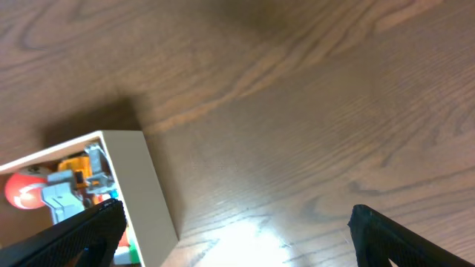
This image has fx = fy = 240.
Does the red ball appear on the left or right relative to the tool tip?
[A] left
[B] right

[A]

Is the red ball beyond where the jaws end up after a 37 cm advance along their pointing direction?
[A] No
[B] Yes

[A]

